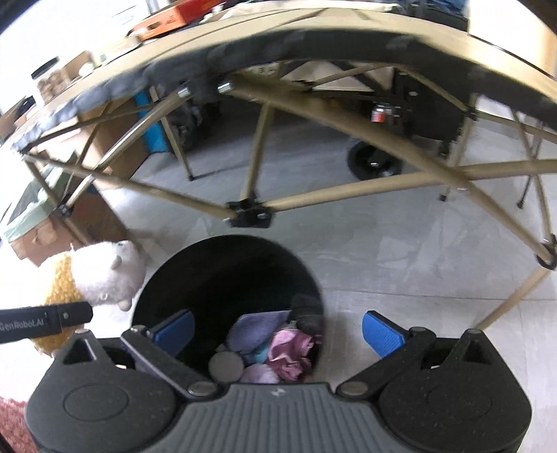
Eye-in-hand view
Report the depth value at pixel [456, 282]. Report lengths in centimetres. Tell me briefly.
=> From the lens, pixel [456, 282] is about 51.6 cm away.
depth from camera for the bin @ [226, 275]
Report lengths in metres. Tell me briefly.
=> The bin @ [226, 275] lies at roughly 0.363 m from the camera.
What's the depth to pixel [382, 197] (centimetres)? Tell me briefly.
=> The range from the camera to pixel [382, 197] is 69.3 cm.
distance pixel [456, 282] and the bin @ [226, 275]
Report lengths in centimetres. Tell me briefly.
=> Straight-line distance, pixel [456, 282] to the bin @ [226, 275]: 52.5 cm.
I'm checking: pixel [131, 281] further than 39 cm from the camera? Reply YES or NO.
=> NO
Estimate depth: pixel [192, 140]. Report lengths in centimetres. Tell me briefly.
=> In this image, the depth of pixel [192, 140] is roughly 75.8 cm.
